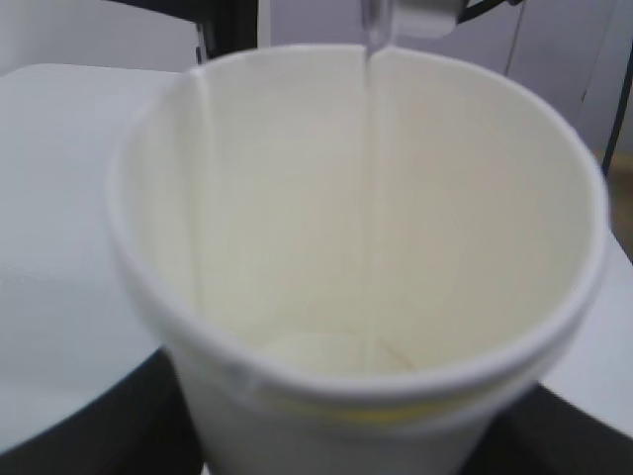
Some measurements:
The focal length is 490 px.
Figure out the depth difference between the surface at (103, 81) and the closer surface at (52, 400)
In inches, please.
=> About 12.1 inches.
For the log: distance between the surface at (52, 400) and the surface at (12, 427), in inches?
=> About 0.6 inches.
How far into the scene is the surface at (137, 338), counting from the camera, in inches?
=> About 9.0 inches.
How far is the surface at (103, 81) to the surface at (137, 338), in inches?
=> About 14.5 inches.
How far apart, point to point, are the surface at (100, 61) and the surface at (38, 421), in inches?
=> About 19.8 inches.
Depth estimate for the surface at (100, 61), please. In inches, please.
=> About 23.2 inches.
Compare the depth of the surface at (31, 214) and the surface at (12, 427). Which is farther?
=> The surface at (31, 214).
